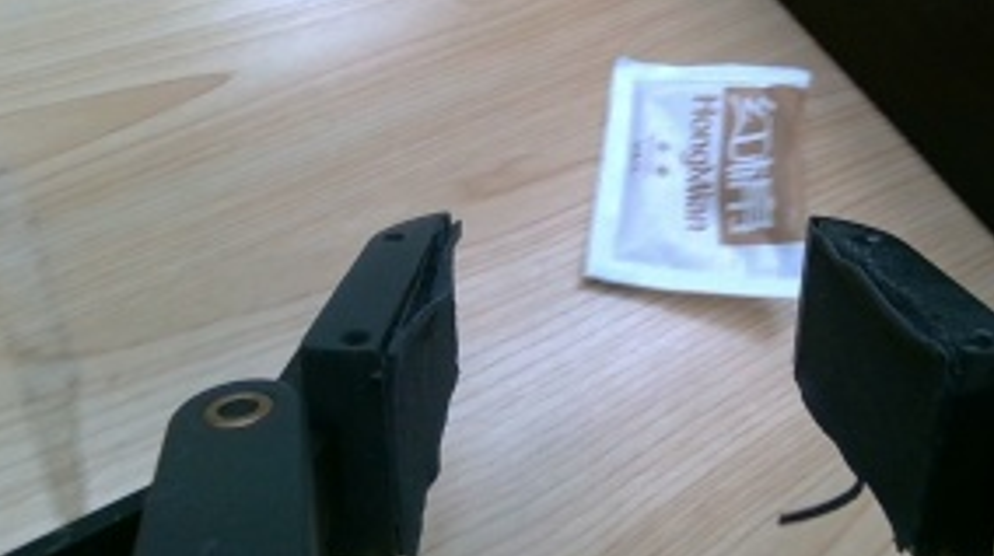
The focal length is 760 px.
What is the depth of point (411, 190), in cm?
17.2
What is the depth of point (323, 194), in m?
0.168
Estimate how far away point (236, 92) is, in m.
0.178
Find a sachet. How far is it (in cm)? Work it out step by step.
Position in the image: (705, 176)
Edge pixels: (601, 170), (804, 185)
Size in pixels = √((804 - 601)² + (185 - 170)²) = 204 px
Physical size ≈ 4.7 cm
Distance = focal length · physical size / size in pixels = 760 · 4.7 / 204 = 17.5 cm
